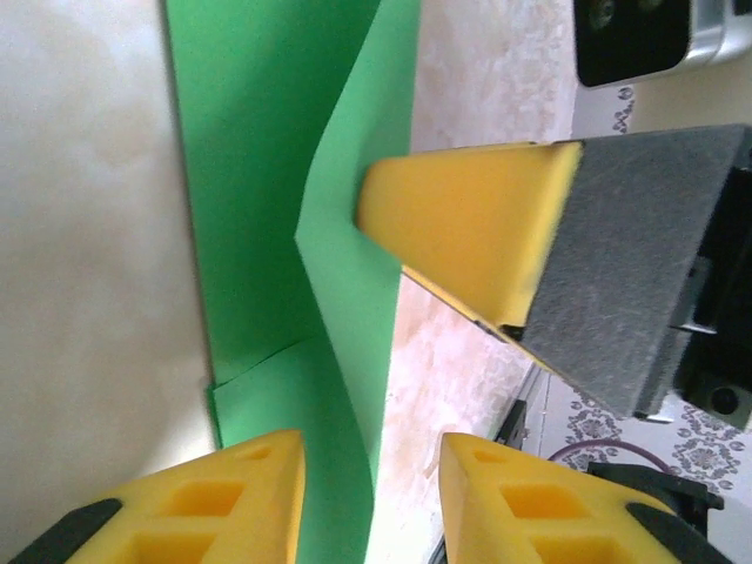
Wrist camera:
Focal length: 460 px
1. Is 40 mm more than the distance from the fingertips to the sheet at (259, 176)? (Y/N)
N
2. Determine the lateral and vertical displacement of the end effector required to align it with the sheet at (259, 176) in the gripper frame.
26 mm left, 48 mm up
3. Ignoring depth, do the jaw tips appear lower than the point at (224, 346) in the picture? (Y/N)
Y
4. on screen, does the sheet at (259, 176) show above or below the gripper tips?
above
